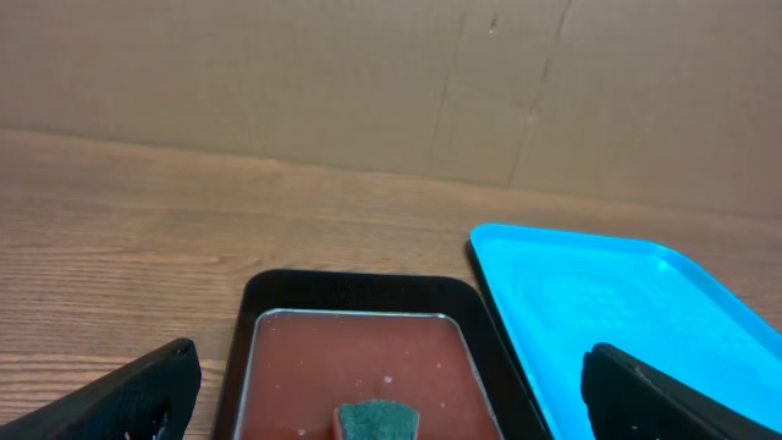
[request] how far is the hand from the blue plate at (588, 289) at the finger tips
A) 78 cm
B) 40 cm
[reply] B
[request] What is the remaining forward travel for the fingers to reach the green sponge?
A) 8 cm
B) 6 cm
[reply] A
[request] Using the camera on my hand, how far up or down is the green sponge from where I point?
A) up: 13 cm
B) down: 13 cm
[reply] B
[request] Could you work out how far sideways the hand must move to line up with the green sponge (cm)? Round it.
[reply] Left: 1 cm.
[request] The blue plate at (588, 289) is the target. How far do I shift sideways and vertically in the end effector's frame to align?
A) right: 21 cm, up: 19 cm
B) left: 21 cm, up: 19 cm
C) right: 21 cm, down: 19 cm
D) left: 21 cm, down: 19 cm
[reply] C
